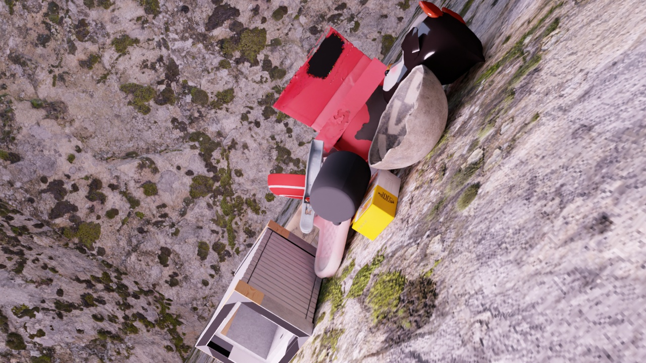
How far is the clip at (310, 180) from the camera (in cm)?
81.9
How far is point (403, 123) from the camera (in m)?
0.70
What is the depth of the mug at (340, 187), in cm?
77.5
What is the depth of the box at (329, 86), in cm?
104.3
